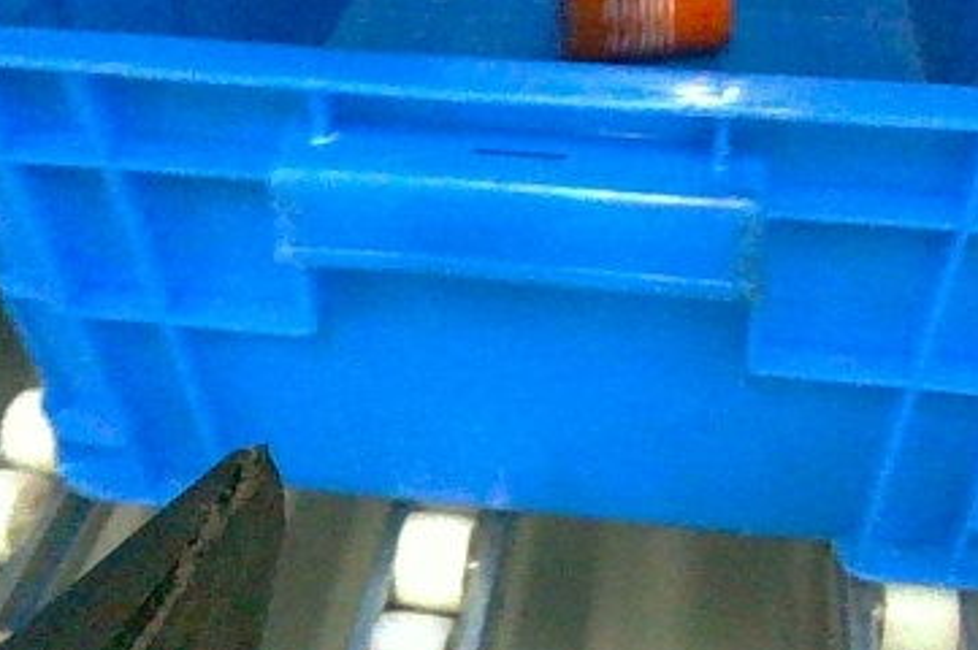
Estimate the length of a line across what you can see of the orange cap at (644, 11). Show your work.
Actual span ≈ 8.3 cm
Opposite edges: (562, 19), (732, 3)
Span in pixels = sqrt((732 - 562)^2 + (19 - 3)^2) = 171 px
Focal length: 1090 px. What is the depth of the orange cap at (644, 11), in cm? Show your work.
Distance = focal length * actual span / span in pixels = 1090 * 8.3 / 171 = 52.9 cm
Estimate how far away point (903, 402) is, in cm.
25.8
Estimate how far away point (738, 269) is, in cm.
22.8
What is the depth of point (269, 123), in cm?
23.3
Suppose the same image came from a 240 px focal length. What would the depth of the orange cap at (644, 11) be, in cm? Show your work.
Distance = focal length * actual span / span in pixels = 240 * 8.3 / 171 = 11.6 cm
